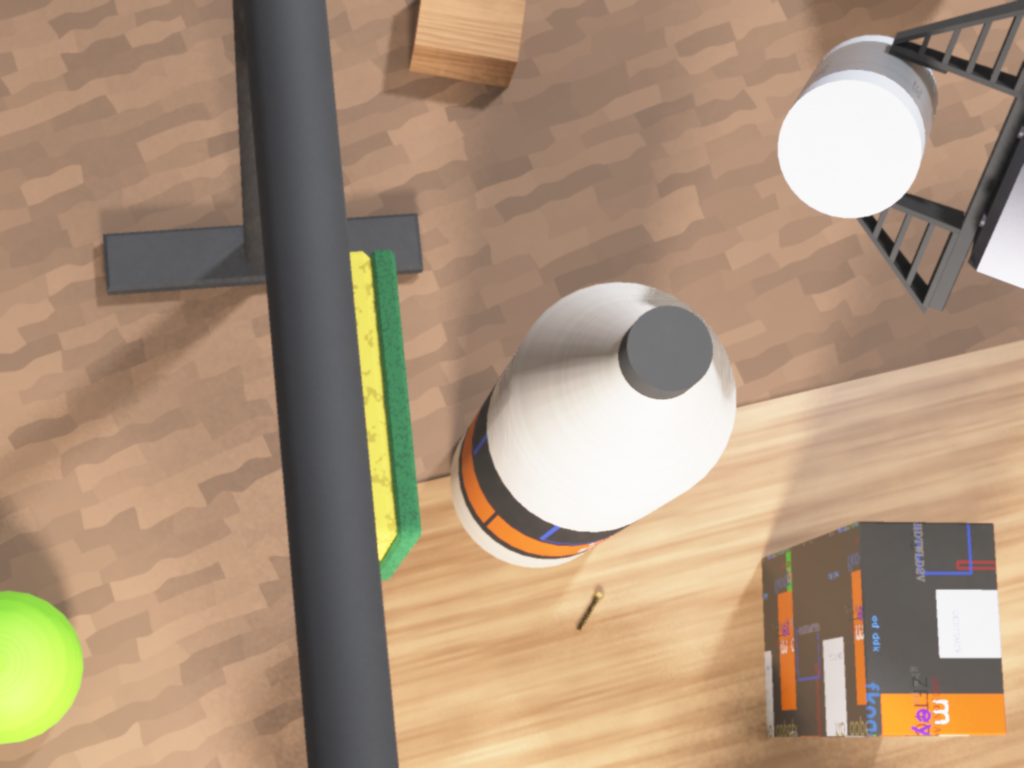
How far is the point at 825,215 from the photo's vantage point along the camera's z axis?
3.126 ft

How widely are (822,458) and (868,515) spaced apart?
0.125ft

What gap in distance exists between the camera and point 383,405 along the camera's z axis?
0.44 metres

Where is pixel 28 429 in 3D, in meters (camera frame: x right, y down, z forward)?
(-0.240, 0.023, 0.872)

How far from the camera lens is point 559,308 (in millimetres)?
671

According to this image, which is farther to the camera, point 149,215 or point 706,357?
point 149,215

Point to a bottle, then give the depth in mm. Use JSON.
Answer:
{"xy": [858, 129], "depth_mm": 582}

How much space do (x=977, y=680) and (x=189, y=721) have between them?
1.224 ft

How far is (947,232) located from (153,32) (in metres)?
0.44

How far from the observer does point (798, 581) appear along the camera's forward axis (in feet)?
2.76

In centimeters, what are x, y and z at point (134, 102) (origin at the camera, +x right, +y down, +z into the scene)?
(-19.7, -14.7, 91.3)

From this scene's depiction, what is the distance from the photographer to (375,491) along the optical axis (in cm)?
43.0

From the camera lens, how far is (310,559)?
15.64 inches

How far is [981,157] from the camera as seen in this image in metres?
0.97

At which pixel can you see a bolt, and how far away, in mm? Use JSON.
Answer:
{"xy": [590, 610], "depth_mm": 887}

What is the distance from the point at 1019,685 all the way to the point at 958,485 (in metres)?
0.11

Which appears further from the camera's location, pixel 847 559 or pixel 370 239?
pixel 370 239

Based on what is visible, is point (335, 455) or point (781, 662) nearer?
point (335, 455)

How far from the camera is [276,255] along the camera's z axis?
1.352 ft
